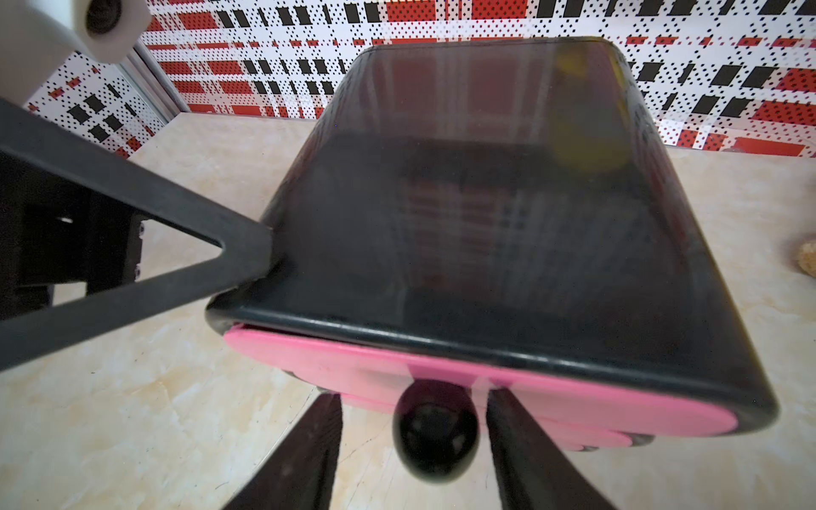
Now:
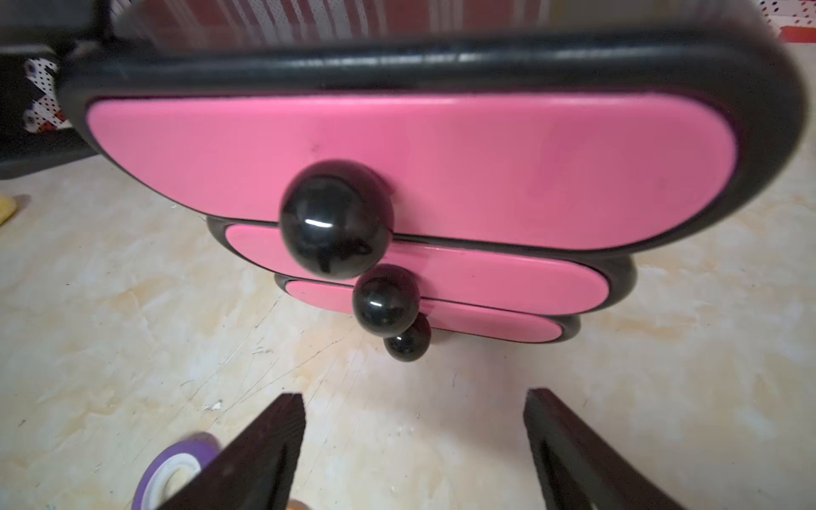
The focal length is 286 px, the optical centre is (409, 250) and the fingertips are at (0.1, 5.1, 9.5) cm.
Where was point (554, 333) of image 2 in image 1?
[581, 448]
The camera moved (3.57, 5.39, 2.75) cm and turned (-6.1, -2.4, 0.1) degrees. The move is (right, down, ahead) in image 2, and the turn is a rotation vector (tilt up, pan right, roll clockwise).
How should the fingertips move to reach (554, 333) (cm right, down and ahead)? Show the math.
In image 1: (581, 448)
Lens distortion: small, but non-square pixels can throw off triangulation
Estimated depth ≈ 16.2 cm
Right of the camera ≈ 8.2 cm
Down from the camera ≈ 4.4 cm
Offset = (right, down, depth) − fingertips = (8.2, 4.4, 16.2) − (0.1, 5.1, 9.5) = (8.1, -0.7, 6.7) cm
Would closing now pinch that exact spot? no
